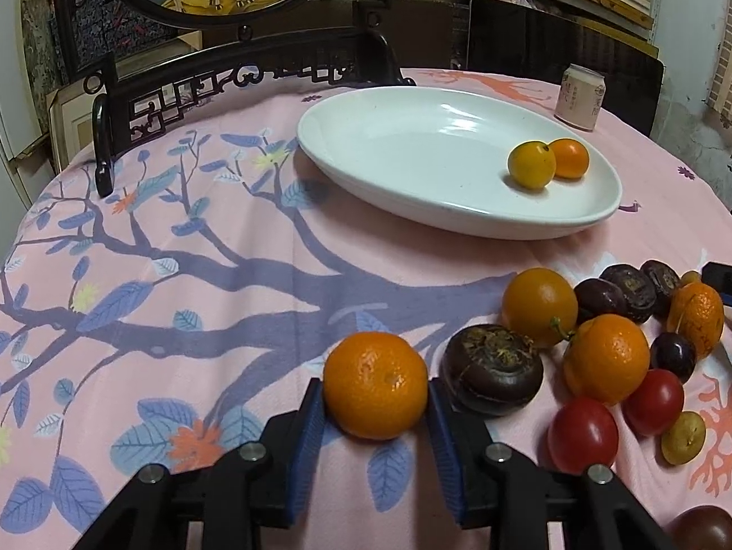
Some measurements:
### From the camera's view, which side of the dark round fruit at x=491, y=369 should you push, left or right, to slide it away from the orange at x=375, y=377?
A) right B) left
B

### Is less or more of the dark round fruit at x=491, y=369 found on the photo's left half than on its right half?
A) less B) more
A

